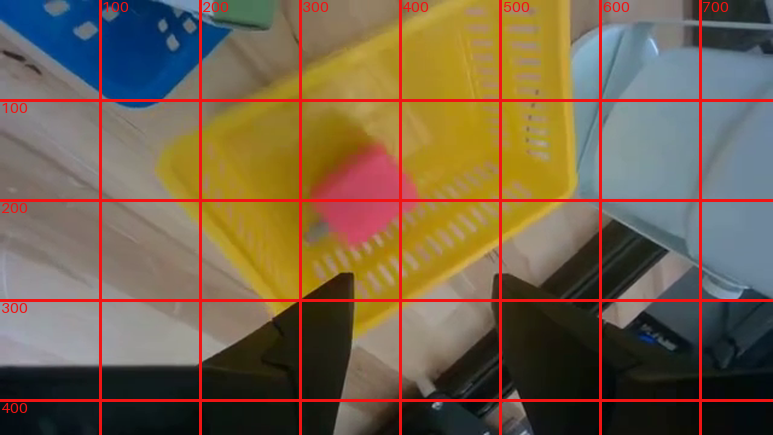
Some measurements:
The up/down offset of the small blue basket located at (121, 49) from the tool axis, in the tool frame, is 61 mm up.
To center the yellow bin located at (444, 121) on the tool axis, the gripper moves 20 mm to the right and 32 mm up.
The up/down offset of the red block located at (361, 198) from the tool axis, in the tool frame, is 5 mm up.
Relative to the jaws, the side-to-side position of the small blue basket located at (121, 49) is 74 mm to the left.
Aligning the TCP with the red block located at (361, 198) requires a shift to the left.
